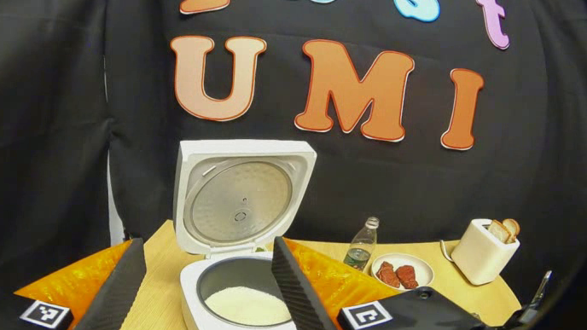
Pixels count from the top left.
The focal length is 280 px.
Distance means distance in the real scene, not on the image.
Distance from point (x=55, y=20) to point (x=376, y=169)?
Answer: 1122 mm
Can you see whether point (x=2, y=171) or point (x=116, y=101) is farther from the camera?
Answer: Point (x=116, y=101)
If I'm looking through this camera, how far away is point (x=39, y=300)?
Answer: 57 mm
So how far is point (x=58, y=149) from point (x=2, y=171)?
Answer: 212 mm
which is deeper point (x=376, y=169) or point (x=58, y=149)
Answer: Point (x=376, y=169)
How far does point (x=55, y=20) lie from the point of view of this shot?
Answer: 445 mm
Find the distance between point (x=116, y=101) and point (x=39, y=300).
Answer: 934 mm
